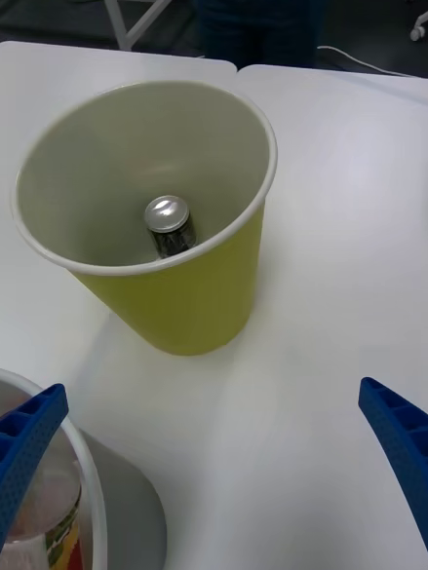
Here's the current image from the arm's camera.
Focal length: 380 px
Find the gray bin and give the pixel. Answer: (131, 517)
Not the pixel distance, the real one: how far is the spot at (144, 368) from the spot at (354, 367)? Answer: 236mm
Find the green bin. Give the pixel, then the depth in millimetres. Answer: (190, 303), 310mm
